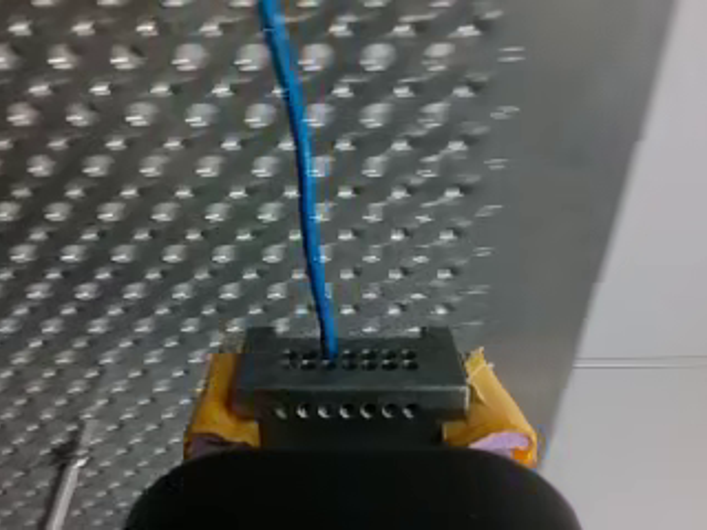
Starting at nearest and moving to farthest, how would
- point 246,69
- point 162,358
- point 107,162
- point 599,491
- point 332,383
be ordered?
1. point 332,383
2. point 246,69
3. point 107,162
4. point 162,358
5. point 599,491

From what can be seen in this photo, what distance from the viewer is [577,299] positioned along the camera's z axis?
285 mm

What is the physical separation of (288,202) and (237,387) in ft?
0.477

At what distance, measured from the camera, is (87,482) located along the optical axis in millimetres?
366

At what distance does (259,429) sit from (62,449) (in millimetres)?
277

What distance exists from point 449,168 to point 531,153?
0.029m

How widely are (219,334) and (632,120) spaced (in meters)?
0.186

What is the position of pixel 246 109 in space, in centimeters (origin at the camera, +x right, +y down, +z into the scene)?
(-3.7, -5.3, 22.8)

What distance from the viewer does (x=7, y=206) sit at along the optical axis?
0.252m

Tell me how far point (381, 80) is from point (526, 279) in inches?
4.21

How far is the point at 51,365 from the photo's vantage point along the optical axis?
306 mm

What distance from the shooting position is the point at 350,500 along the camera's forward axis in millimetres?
76

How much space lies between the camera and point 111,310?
0.932 feet

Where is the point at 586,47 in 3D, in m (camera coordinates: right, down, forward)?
(0.074, -0.069, 0.217)

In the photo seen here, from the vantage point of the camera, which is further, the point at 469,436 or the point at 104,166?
the point at 104,166

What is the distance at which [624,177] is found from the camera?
0.247 metres

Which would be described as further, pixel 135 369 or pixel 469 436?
pixel 135 369

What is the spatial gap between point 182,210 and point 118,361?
0.307ft

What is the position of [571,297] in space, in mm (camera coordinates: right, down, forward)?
(92, 14, 283)

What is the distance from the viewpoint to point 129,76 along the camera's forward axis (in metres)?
0.220

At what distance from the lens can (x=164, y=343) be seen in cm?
29.8

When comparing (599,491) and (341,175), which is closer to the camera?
(341,175)

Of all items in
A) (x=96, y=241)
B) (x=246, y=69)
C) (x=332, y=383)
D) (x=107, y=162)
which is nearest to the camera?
(x=332, y=383)
